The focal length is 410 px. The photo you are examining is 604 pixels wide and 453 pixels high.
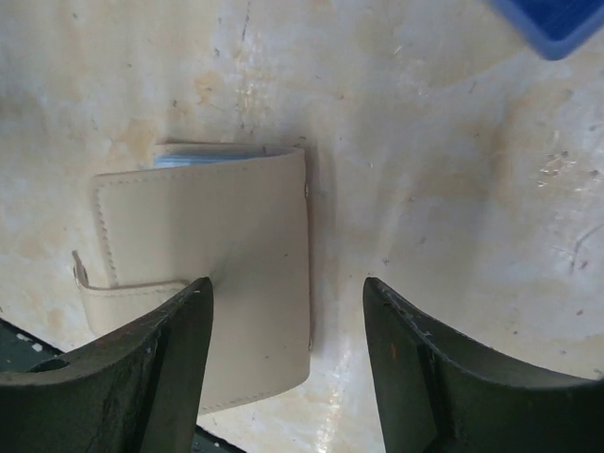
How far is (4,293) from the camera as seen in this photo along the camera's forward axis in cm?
30.1

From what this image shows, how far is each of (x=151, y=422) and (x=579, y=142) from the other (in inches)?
5.60

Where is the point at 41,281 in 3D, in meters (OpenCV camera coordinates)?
(-0.179, 0.038, 0.275)

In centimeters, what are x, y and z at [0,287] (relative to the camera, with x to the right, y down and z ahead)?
(-22.6, 4.5, 30.0)

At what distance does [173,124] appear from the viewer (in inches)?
7.33

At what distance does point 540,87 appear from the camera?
126 mm

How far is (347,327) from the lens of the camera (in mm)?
186

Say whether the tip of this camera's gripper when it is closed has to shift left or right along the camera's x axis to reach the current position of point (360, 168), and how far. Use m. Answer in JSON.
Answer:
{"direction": "right", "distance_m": 0.027}

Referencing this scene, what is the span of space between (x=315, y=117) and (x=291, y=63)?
0.022 meters

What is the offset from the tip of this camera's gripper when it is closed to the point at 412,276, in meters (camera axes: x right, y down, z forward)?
(0.050, -0.001, 0.016)

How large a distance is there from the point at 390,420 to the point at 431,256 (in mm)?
71

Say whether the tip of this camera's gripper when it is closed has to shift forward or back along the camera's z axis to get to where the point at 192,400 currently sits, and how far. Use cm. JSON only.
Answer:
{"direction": "back", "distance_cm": 3.4}

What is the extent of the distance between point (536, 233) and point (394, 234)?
5.0 cm

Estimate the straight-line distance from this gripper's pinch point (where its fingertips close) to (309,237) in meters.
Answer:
0.035

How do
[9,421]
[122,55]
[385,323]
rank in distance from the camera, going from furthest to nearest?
[122,55]
[385,323]
[9,421]

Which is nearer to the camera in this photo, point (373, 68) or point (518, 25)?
point (518, 25)

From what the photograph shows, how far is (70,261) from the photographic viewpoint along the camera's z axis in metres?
0.254

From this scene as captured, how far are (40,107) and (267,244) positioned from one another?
159mm

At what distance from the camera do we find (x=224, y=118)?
0.573 ft

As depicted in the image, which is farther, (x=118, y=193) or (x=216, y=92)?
(x=216, y=92)

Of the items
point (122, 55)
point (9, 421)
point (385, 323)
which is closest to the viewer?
point (9, 421)

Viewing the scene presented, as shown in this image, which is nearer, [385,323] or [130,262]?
[385,323]

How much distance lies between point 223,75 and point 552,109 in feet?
0.396

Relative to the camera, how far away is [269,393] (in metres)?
0.174

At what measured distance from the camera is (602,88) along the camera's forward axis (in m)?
0.120

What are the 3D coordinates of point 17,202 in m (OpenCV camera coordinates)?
(-0.180, -0.015, 0.255)

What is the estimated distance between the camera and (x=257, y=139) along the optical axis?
17.2 centimetres
